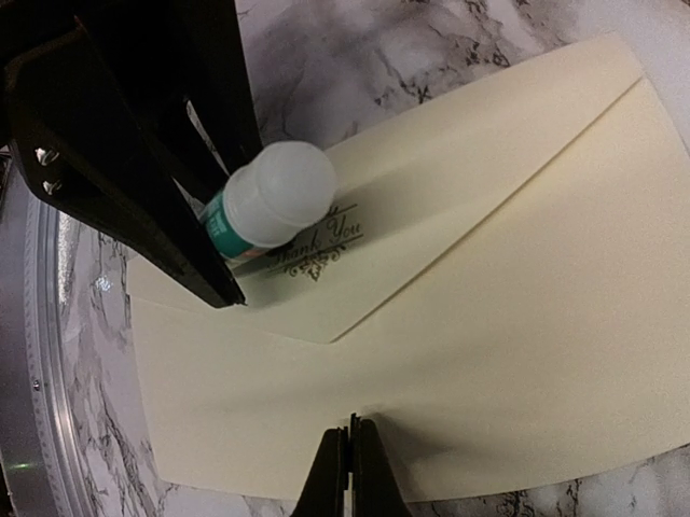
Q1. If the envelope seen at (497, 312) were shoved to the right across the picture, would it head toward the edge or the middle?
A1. the edge

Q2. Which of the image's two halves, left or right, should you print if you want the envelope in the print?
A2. right

